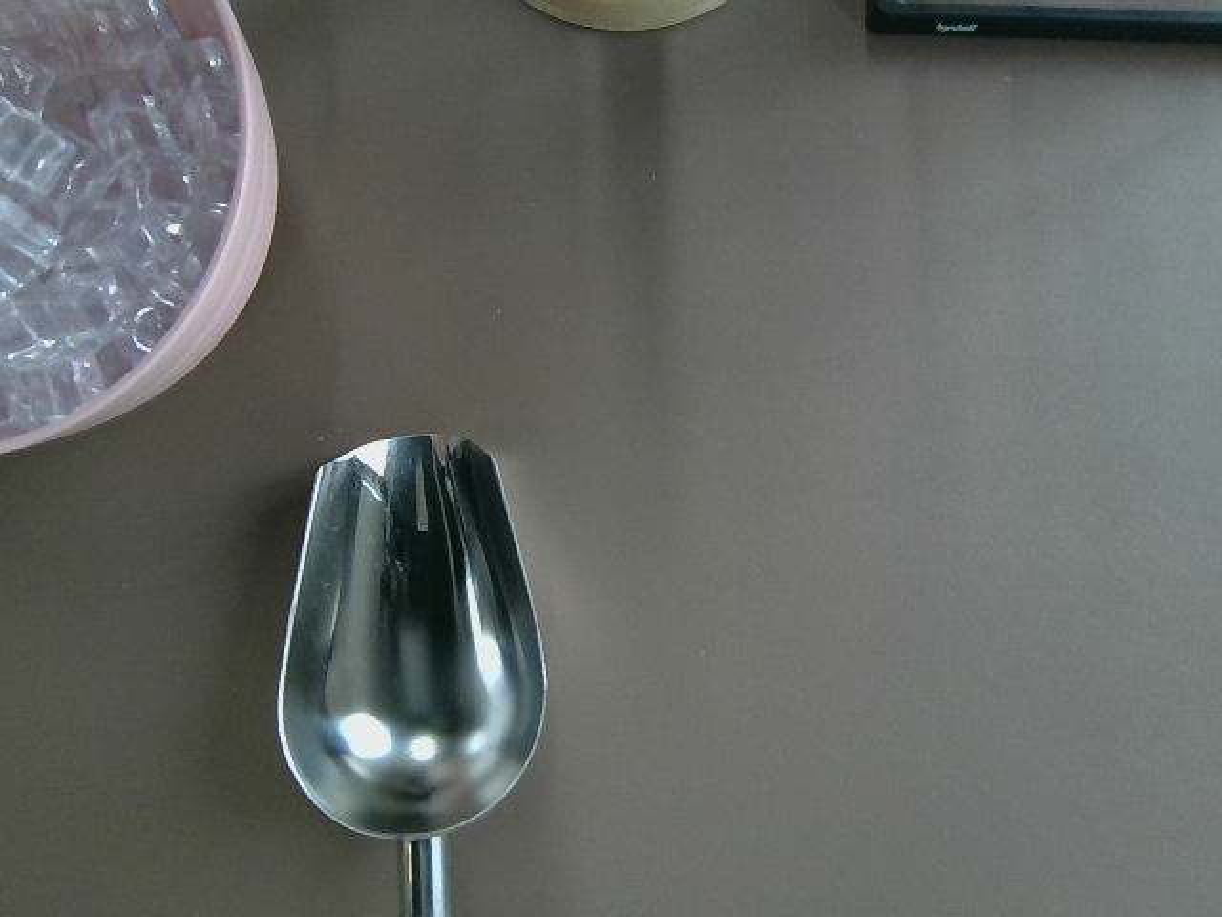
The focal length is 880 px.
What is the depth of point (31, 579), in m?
0.358
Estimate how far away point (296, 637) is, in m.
0.324
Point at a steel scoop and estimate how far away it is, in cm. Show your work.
Location: (413, 682)
Opposite edges: (391, 836), (448, 437)
Size in pixels = √((448 - 391)² + (836 - 437)²) = 403 px
Actual size ≈ 14.7 cm
Distance from the camera = focal length × actual size / size in pixels = 880 × 14.7 / 403 = 32.1 cm
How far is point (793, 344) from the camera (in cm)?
35.3
